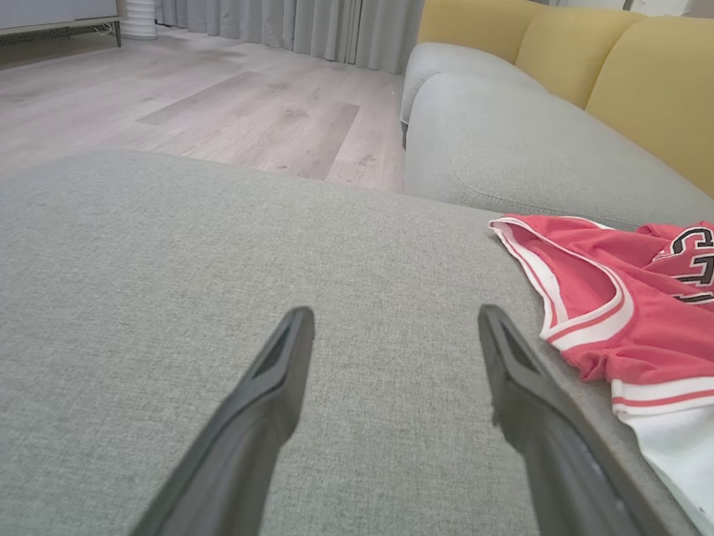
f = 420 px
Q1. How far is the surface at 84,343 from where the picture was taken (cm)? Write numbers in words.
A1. twenty-one centimetres

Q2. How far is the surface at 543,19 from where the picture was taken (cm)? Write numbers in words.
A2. two hundred thirteen centimetres

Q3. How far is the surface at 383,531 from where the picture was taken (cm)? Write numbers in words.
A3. fifteen centimetres

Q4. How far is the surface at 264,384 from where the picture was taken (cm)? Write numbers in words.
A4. eight centimetres

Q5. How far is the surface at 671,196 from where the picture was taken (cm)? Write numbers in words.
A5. sixty-four centimetres

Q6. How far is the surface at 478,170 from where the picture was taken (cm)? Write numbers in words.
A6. sixty-four centimetres

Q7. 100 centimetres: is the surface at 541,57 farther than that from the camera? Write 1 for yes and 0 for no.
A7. 1

